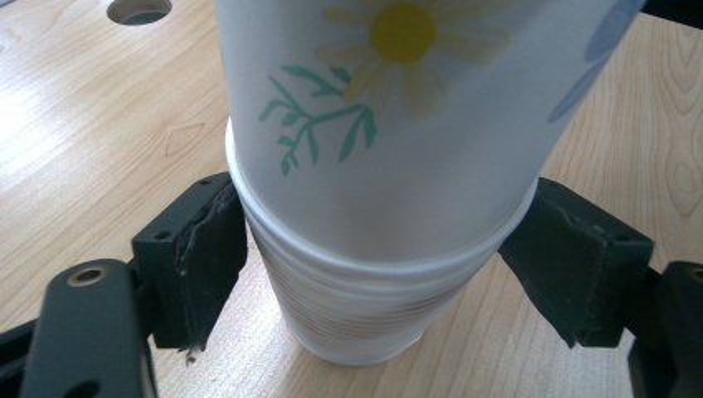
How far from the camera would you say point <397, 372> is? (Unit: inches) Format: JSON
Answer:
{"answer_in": 6.1}
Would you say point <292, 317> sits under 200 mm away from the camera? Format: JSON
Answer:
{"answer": true}
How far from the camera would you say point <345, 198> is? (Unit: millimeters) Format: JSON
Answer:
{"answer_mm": 59}
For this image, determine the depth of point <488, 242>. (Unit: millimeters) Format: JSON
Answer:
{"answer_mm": 73}
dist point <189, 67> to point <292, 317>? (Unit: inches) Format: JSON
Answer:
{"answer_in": 8.4}
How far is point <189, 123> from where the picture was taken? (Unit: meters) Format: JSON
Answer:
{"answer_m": 0.226}
